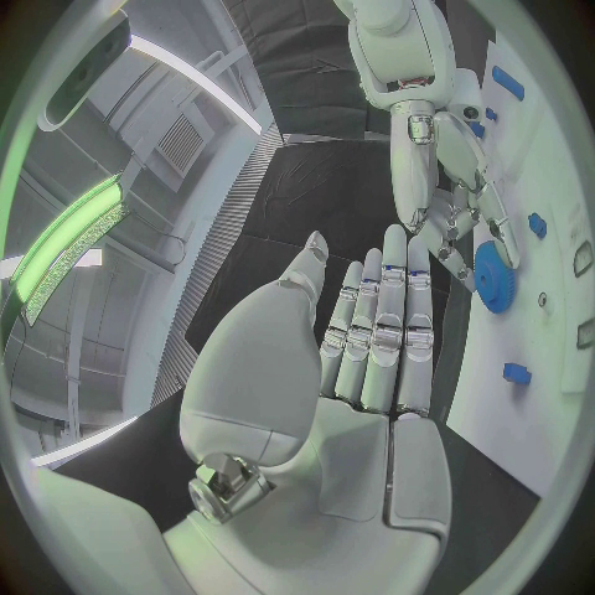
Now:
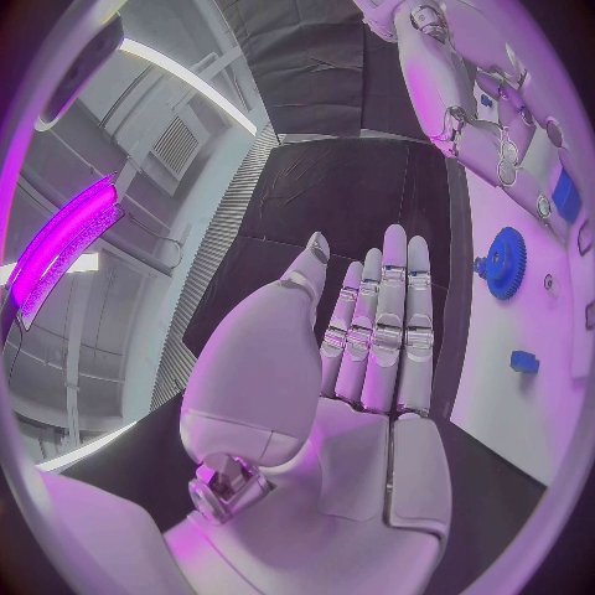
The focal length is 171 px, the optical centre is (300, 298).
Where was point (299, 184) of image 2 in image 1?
[303, 184]
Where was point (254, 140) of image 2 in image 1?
[259, 139]
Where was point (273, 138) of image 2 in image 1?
[277, 138]
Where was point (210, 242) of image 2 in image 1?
[213, 240]
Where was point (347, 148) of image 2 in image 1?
[351, 150]
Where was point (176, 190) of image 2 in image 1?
[180, 187]
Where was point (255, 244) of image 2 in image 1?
[259, 244]
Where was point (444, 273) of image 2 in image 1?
[444, 278]
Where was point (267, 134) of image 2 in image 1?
[271, 134]
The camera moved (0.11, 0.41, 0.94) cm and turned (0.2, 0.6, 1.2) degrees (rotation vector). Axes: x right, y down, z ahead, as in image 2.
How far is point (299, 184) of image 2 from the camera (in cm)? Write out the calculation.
Match in image 1: (303, 184)
Lens distortion: too large to triangulate
Estimated depth: about 106.5 cm
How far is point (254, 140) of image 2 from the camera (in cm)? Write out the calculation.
Match in image 1: (259, 139)
Lens distortion: too large to triangulate
Estimated depth: about 159.6 cm
